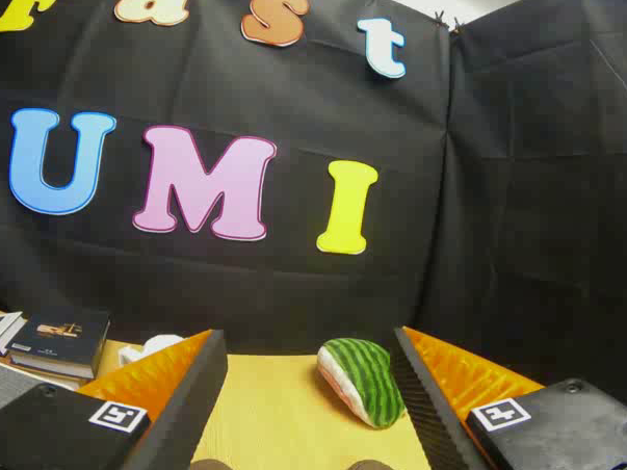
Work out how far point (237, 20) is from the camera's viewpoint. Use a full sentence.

The picture puts point (237, 20) at a depth of 33.0 inches.

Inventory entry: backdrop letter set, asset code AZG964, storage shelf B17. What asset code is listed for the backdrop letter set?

AZG964

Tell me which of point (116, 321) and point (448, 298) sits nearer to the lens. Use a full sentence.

When point (116, 321) and point (448, 298) are compared by distance to the camera, the closer is point (116, 321).

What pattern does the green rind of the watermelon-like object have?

Striped

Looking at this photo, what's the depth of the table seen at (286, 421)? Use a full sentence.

Measured from the camera, the table seen at (286, 421) is 21.5 inches away.

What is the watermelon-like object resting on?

The yellow tabletop

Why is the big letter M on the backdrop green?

The letter M is actually pinkish purple, not green.

